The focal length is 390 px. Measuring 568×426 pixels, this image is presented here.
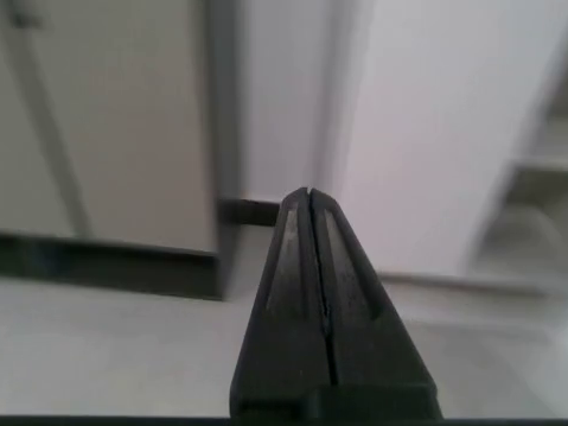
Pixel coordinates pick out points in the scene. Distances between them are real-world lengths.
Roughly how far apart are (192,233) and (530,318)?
77.1 cm

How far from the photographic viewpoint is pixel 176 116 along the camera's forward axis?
0.603 meters

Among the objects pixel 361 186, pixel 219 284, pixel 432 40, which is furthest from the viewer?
pixel 219 284

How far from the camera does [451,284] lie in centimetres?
90.5

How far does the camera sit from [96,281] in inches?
34.78

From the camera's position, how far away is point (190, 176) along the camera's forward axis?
0.670m

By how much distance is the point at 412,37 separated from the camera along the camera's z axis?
51.8cm

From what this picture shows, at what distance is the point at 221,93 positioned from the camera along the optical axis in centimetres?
63.9

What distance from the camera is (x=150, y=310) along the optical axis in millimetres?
859

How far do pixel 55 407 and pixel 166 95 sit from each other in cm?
58.8

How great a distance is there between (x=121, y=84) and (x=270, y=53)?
36.8 centimetres

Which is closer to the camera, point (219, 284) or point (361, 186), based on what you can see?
point (361, 186)

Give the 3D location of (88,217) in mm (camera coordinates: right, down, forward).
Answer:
(-382, 10, 746)

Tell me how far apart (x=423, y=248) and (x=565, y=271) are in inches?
13.02

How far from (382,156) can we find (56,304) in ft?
2.514

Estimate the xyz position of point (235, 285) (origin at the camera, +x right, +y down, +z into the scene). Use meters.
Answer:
(-0.118, 0.174, 0.928)

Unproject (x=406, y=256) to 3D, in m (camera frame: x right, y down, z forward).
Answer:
(0.238, 0.086, 0.761)

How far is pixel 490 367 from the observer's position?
821 millimetres

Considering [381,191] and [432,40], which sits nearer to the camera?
[432,40]

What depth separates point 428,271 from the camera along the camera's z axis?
2.567ft

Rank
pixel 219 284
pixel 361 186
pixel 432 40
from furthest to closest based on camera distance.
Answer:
pixel 219 284
pixel 361 186
pixel 432 40

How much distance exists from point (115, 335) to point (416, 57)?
0.767m

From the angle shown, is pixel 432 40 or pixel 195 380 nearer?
pixel 432 40
